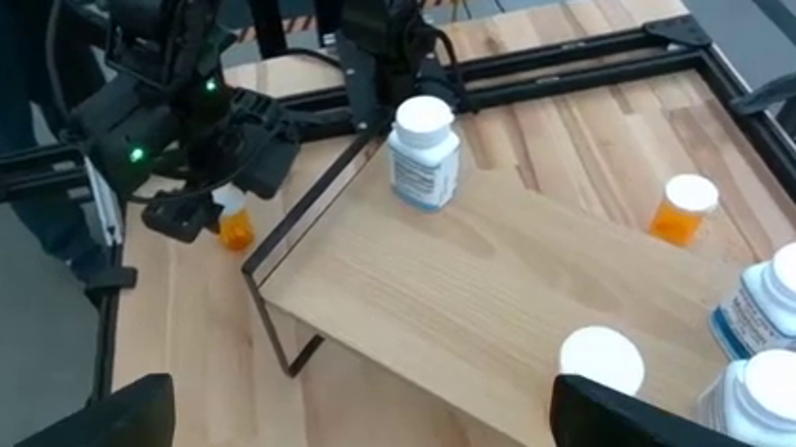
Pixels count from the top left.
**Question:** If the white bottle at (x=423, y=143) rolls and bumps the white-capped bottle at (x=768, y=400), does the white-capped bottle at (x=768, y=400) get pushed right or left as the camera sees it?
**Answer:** Right

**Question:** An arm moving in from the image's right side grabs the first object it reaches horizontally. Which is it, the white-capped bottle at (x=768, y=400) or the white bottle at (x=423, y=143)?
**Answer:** The white-capped bottle

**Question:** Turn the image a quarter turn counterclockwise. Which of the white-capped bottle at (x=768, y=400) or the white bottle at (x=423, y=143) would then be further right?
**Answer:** The white-capped bottle

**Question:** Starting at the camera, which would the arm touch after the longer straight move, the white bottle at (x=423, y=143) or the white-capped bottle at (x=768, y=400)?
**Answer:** The white bottle

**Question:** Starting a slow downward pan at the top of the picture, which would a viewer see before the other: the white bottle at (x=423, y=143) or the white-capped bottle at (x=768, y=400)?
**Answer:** The white bottle

